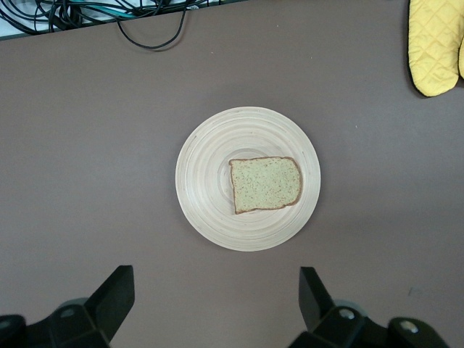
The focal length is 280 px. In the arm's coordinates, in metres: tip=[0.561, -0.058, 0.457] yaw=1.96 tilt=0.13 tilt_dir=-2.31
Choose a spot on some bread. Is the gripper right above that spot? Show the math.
Bread: pixel (266, 183)
Going straight down, the gripper lands at: (241, 212)
Offset right in the image ~ 0.054 m
Offset up in the image ~ 0.060 m
Image right, in the arm's axes = (cos(yaw), sin(yaw)) = (cos(1.96), sin(1.96)) = (-0.379, 0.925)
Image up, in the arm's axes = (-sin(yaw), cos(yaw)) = (-0.925, -0.379)
Move = offset right * image right + offset up * image up = 0.054 * (-0.379, 0.925) + 0.060 * (-0.925, -0.379) = (-0.076, 0.027) m
New position = tip + move = (0.561, -0.058) + (-0.076, 0.027) = (0.485, -0.031) m
Length of the move = sqrt((-0.076)**2 + 0.027**2) = 0.081 m
Lined up (within 0.02 m)? 0.081 >= 0.02, so no
